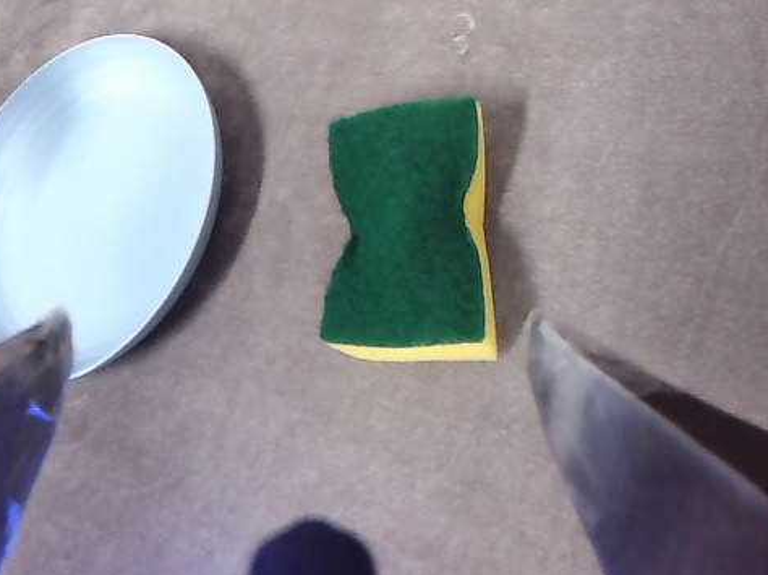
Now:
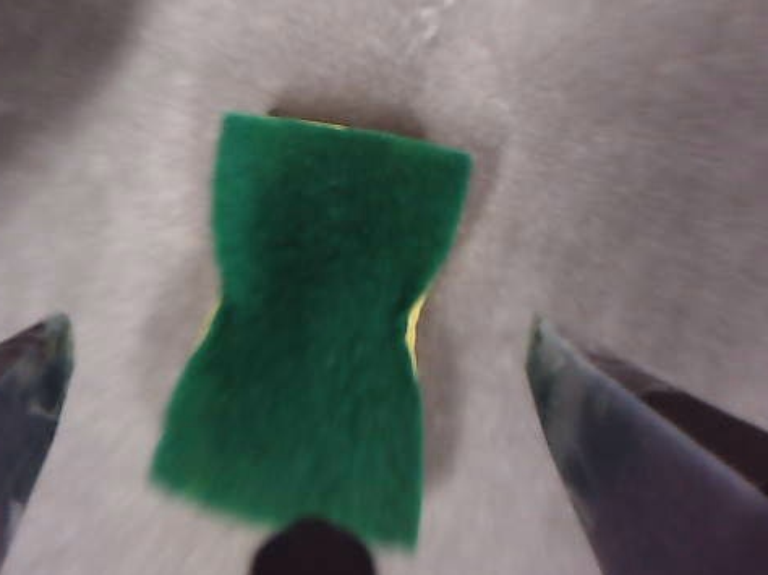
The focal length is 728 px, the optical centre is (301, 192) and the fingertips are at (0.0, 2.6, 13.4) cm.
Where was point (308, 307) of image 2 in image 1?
[390, 211]
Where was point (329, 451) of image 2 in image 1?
[419, 290]
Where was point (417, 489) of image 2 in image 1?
[477, 300]
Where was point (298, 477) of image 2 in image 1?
[404, 310]
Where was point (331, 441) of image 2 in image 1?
[419, 284]
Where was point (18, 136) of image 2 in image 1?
[236, 190]
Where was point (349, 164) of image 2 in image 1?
[397, 123]
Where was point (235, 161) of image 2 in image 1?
[335, 146]
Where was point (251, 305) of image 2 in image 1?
[362, 225]
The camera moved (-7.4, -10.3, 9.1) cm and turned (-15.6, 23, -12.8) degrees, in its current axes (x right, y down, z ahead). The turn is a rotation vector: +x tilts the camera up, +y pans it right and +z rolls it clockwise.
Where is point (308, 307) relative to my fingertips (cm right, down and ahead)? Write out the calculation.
In image 1: (390, 211)
Lens distortion: small
Corrected for the turn = (390, 211) rotated by (15.6, -23, 12.8) degrees = (107, -9)
Parallax in y = -9 - 307 = -316 px
Pixels from centre = -9 - 192 = -201 px
Depth = (focal length × move down - pixels from centre × move ahead) / parallax = (728 × (-10.3) - (-201) × 9.1) / (-316) = (-7498.4 - (-1829.1)) / (-316) = -5669.3 / (-316) = 17.9 cm
Right of the camera = (x - centre x) × depth / focal length = (308 - 301) × 17.9 / 728 = 0.2 cm
Down from the camera = (y - centre y) × depth / focal length = (307 - 192) × 17.9 / 728 = 2.8 cm
From the fingertips = (right, down, depth) - fingertips = (0.2, 2.8, 17.9) - (0.0, 2.6, 13.4) = (0.2, 0.2, 4.5) cm
Between the fingers? no
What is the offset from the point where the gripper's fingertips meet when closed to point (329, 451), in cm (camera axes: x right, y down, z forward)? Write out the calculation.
In image 1: (419, 290)
Lens distortion: small
Corrected for the turn = (419, 290) rotated by (15.6, -23, 12.8) degrees = (120, 80)
Parallax in y = 80 - 451 = -371 px
Pixels from centre = 80 - 192 = -112 px
Depth = (focal length × move down - pixels from centre × move ahead) / parallax = (728 × (-10.3) - (-112) × 9.1) / (-371) = (-7498.4 - (-1019.2)) / (-371) = -6479.2 / (-371) = 17.5 cm
Right of the camera = (x - centre x) × depth / focal length = (329 - 301) × 17.5 / 728 = 0.7 cm
Down from the camera = (y - centre y) × depth / focal length = (451 - 192) × 17.5 / 728 = 6.2 cm
From the fingertips = (right, down, depth) - fingertips = (0.7, 6.2, 17.5) - (0.0, 2.6, 13.4) = (0.7, 3.6, 4.1) cm
Between the fingers? no
